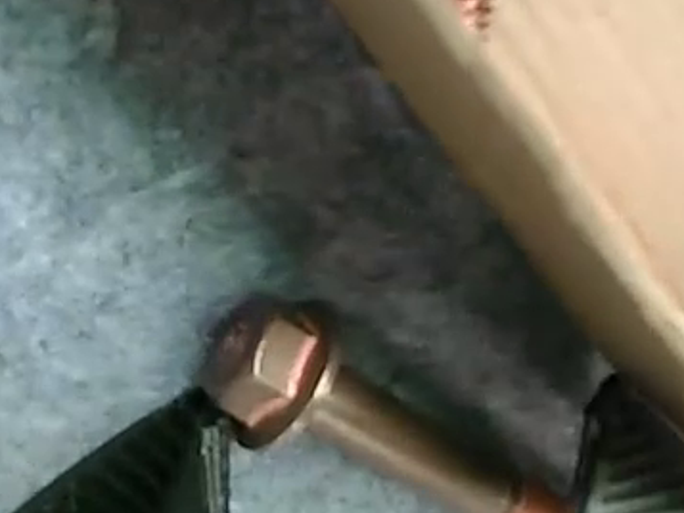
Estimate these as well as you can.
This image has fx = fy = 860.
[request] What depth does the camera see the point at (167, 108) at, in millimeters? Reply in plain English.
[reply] The z-distance from the camera to the point at (167, 108) is 107 millimeters.
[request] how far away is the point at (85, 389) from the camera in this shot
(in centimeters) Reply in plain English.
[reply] The point at (85, 389) has a depth from the camera of 11.6 centimeters.
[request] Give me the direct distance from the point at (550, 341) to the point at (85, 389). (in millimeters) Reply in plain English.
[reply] Straight-line distance, the point at (550, 341) to the point at (85, 389): 69 millimeters.
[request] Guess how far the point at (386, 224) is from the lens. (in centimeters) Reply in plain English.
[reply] The z-distance from the camera to the point at (386, 224) is 12.0 centimeters.
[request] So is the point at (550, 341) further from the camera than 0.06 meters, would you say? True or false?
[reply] true
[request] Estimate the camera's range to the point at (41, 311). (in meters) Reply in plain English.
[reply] The range from the camera to the point at (41, 311) is 0.111 meters.
